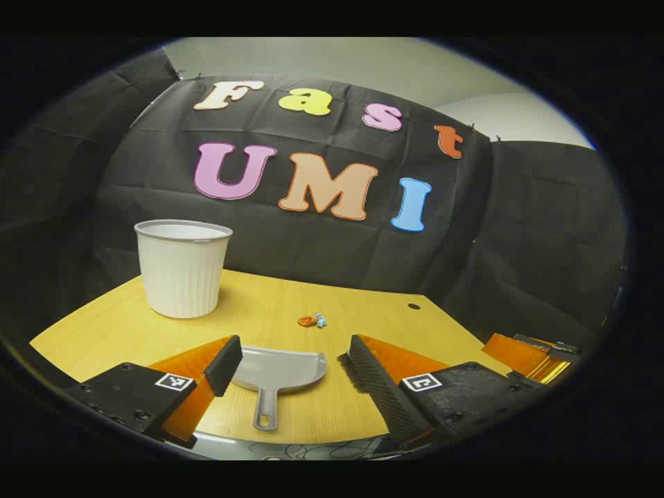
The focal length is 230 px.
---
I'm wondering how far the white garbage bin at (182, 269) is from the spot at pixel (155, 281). roughly 2.9 inches
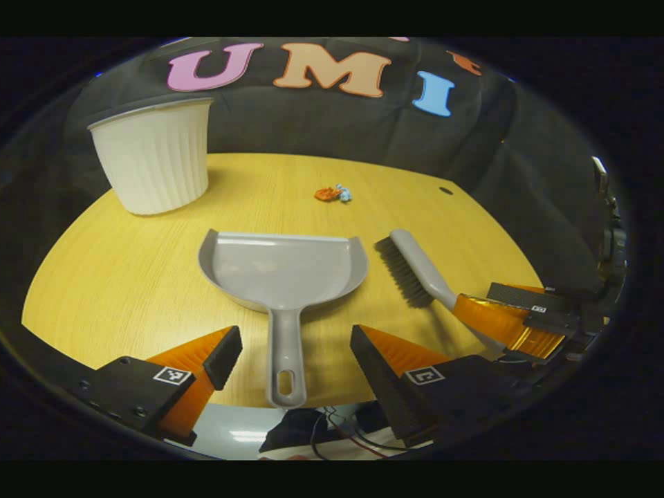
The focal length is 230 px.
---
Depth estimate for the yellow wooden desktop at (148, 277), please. roughly 8.1 inches
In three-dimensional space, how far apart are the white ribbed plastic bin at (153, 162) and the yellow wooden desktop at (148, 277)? roughly 7.3 inches
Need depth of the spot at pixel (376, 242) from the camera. roughly 14.7 inches
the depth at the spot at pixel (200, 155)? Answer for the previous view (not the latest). roughly 25.1 inches
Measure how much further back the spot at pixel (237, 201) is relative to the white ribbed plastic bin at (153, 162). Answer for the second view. roughly 6.6 inches
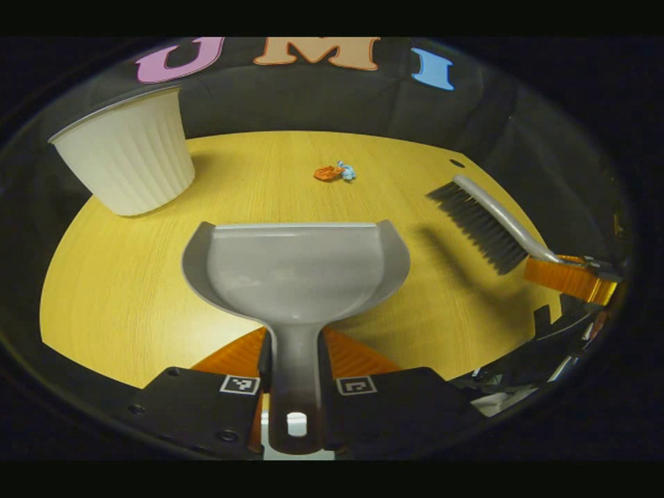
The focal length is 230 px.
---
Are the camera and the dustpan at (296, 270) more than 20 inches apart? nope
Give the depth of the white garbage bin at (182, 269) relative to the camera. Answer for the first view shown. roughly 14.0 inches
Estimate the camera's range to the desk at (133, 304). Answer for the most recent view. roughly 7.0 inches
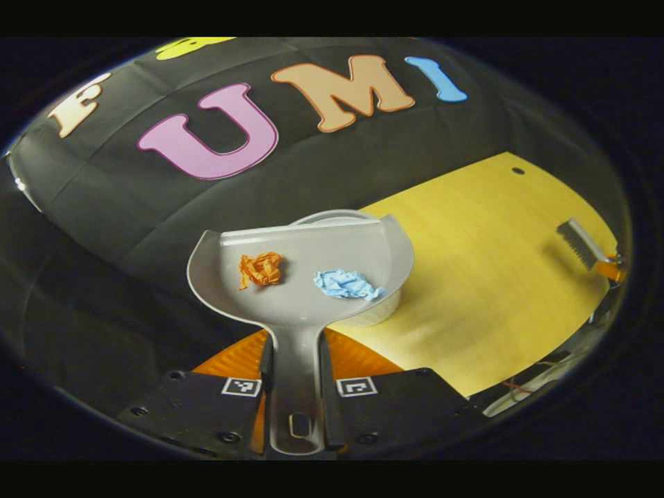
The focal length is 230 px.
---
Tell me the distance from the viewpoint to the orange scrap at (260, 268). roughly 6.8 inches
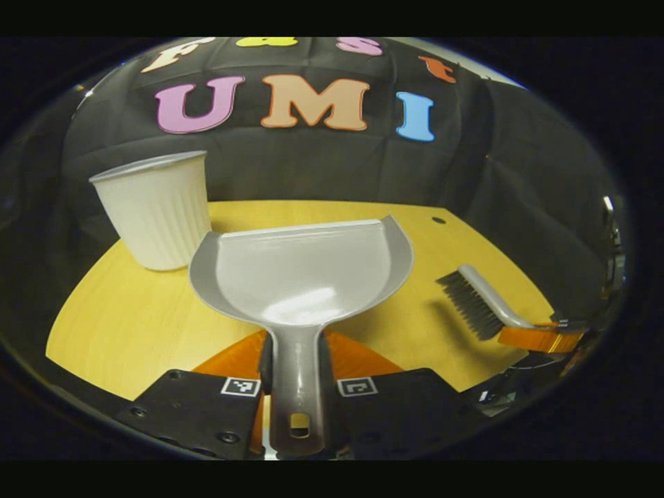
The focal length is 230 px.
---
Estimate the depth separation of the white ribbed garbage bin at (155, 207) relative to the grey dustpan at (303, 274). roughly 1.3 inches
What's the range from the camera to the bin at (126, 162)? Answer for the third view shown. roughly 6.7 inches
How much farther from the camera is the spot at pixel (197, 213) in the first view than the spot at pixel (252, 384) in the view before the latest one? 24.3 inches
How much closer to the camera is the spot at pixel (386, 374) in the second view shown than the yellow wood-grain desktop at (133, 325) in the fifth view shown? 3.6 inches
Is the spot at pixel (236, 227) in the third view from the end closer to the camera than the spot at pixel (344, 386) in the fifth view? nope
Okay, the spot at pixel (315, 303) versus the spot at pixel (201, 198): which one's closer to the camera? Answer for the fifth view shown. the spot at pixel (315, 303)
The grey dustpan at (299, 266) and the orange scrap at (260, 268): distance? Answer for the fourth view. roughly 1.3 inches
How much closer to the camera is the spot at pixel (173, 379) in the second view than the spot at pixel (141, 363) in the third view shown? 3.0 inches
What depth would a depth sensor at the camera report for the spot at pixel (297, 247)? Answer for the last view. roughly 7.7 inches
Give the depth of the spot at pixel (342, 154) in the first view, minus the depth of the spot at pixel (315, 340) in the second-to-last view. 25.5 inches
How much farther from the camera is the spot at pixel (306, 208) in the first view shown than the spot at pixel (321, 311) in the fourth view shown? 24.4 inches
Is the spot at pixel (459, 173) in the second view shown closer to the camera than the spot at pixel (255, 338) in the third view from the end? nope
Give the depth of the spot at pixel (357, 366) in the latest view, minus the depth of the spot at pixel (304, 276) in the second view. -6.9 inches
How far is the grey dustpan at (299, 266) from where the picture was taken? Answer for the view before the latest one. roughly 7.2 inches
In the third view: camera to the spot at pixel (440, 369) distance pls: roughly 7.6 inches
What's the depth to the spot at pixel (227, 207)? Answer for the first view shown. roughly 28.0 inches
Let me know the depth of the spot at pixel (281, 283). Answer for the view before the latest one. roughly 6.8 inches
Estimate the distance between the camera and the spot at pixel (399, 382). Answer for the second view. roughly 3.2 inches
